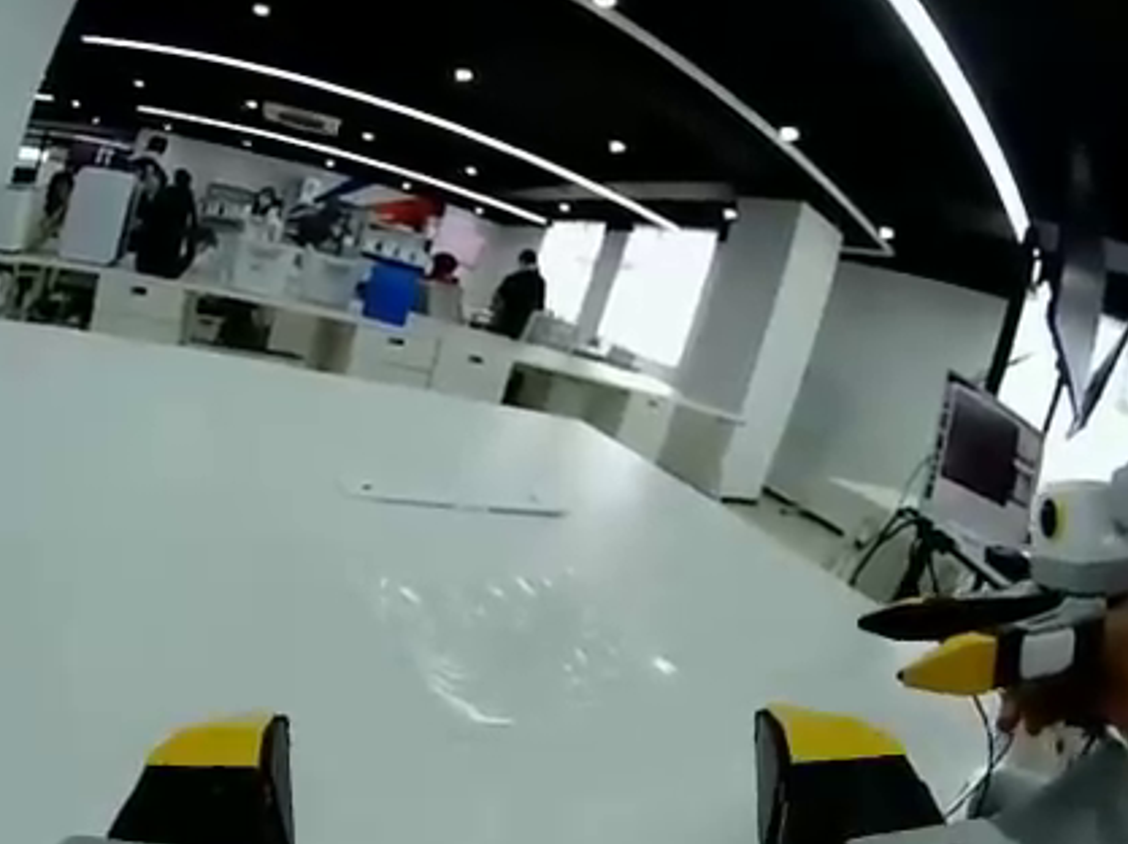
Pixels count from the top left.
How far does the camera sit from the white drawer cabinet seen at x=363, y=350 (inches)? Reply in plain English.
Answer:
That's 96.6 inches.
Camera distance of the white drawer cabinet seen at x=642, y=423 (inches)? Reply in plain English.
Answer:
It's roughly 132.7 inches from the lens.
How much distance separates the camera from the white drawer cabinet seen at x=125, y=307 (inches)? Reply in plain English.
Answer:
Depth: 73.2 inches.
